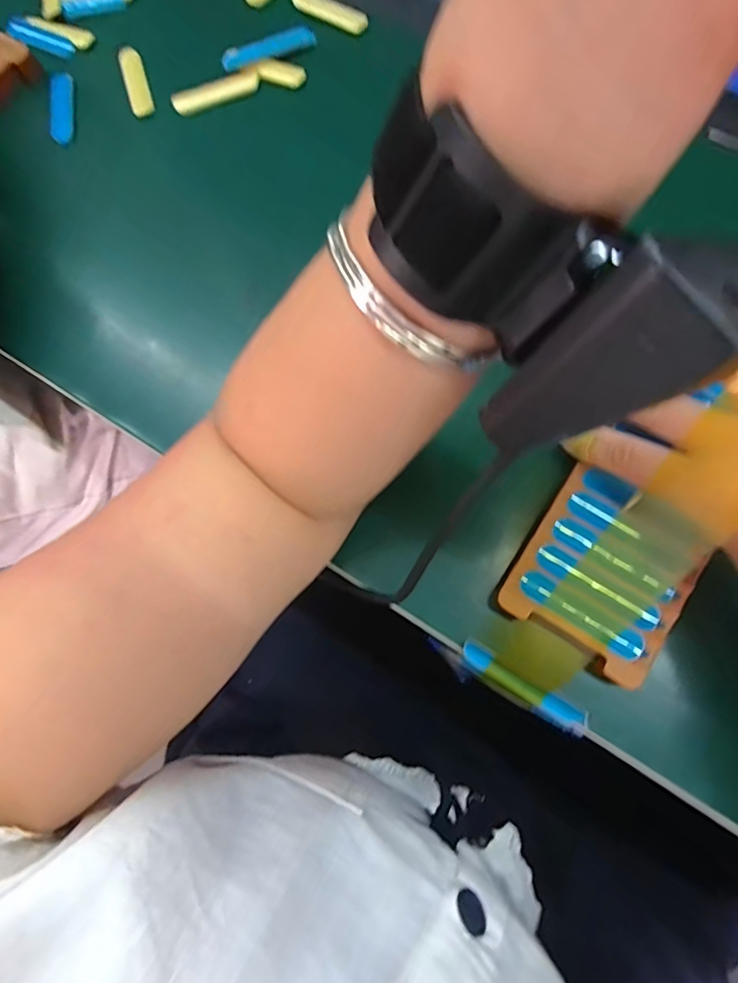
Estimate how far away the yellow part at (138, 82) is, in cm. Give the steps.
Endpoints: (125, 46), (144, 118)
Actual span ~ 5.4 cm
Apparent span = sqrt((144 - 125)**2 + (118 - 46)**2) = 74 px
Focal length ~ 500 px
Depth = focal length * actual span / apparent span = 500 * 5.4 / 74 = 36.5 cm
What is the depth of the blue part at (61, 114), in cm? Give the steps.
Endpoints: (62, 72), (61, 146)
Actual span ~ 5.3 cm
Apparent span = sqrt((62 - 61)**2 + (146 - 72)**2) = 74 px
Depth = focal length * actual span / apparent span = 500 * 5.3 / 74 = 35.8 cm
